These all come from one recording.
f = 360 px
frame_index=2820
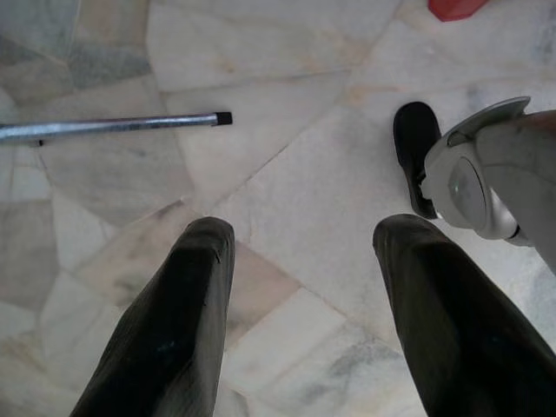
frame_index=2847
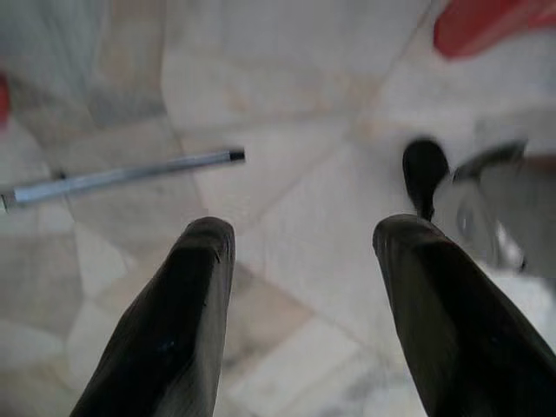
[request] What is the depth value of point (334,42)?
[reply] approx. 58.7 cm
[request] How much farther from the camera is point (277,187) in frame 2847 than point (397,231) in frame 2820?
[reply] 56.4 cm
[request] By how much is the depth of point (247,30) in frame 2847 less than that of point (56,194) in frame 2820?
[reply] 12.6 cm
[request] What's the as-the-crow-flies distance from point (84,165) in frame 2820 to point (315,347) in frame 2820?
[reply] approx. 59.0 cm
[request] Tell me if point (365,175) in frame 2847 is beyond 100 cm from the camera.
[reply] no
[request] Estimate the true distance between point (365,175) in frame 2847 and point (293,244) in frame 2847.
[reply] approx. 18.6 cm
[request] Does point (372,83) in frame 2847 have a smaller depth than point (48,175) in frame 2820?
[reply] yes
